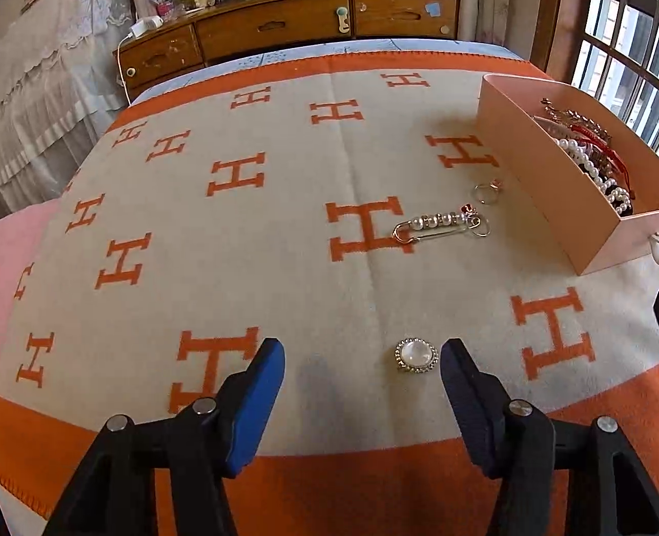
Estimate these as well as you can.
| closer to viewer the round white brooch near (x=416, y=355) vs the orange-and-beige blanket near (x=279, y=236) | round white brooch |
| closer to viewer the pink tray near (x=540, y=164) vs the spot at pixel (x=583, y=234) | spot at pixel (x=583, y=234) |
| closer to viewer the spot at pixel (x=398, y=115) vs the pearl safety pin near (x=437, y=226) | pearl safety pin near (x=437, y=226) |
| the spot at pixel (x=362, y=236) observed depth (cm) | 17.7 |
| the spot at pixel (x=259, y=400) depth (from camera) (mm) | 88 |
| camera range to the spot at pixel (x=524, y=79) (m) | 0.205 |
